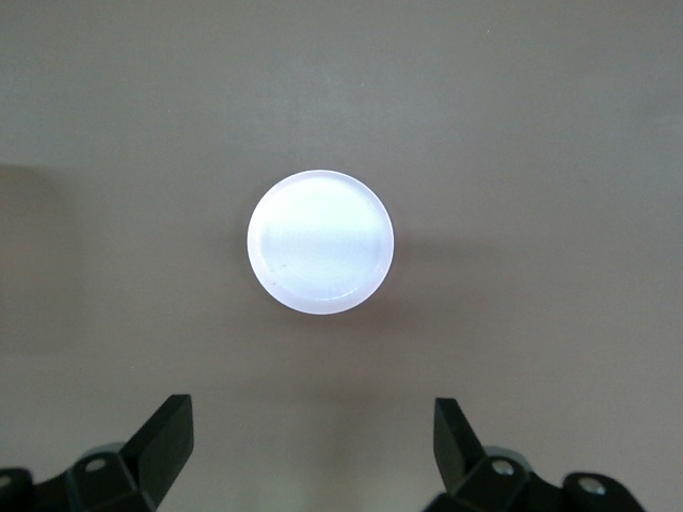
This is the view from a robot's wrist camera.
Prompt: How much do I need to move up or down, in my own frame, to center the gripper on the pink plate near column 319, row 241?
a: up by 3.7 centimeters
b: down by 3.7 centimeters
Response: a

